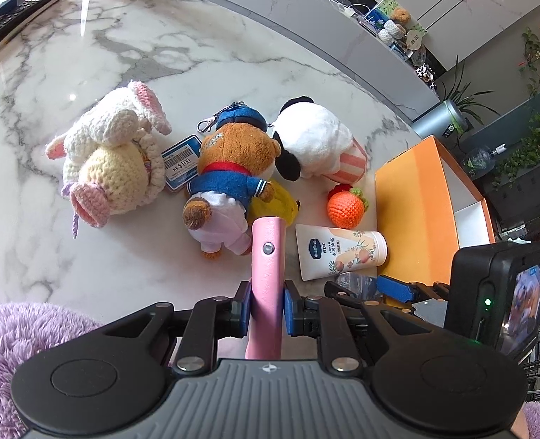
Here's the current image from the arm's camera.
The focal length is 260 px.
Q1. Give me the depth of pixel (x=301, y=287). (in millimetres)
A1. Roughly 249 mm.

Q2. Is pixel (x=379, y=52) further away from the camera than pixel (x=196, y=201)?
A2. Yep.

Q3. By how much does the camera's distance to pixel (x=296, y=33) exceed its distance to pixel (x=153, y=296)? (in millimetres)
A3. Roughly 1169 mm.

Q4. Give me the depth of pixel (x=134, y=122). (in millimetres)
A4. Roughly 143 mm.

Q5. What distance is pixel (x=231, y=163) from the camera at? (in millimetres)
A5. Roughly 199 mm.

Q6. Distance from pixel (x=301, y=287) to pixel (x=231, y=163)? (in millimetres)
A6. Roughly 134 mm.

